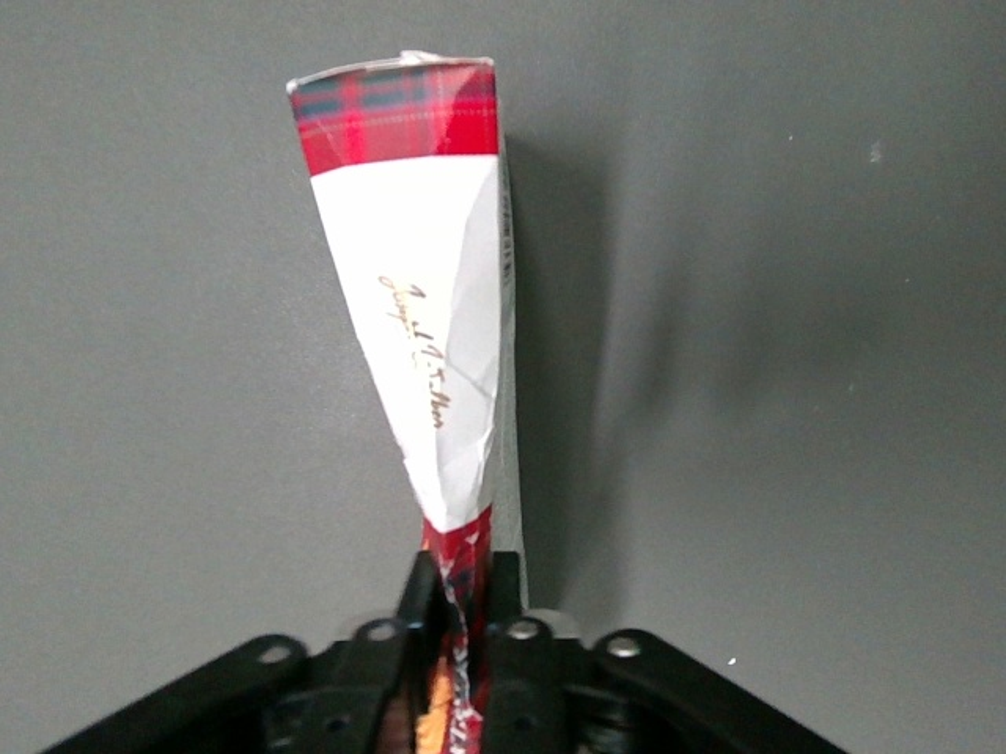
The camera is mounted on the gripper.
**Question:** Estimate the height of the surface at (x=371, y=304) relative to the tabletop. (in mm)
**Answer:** 108 mm.

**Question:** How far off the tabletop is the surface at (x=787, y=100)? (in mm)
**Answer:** 0 mm.

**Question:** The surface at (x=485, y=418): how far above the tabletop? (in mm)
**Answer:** 106 mm.

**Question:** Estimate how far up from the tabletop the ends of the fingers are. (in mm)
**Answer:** 84 mm.

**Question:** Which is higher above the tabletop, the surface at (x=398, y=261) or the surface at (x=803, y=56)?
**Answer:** The surface at (x=398, y=261).

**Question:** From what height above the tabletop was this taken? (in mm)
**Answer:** 228 mm.

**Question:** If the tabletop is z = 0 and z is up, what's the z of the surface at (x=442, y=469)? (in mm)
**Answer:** 111 mm.

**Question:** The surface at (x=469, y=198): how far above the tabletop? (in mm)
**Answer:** 106 mm.

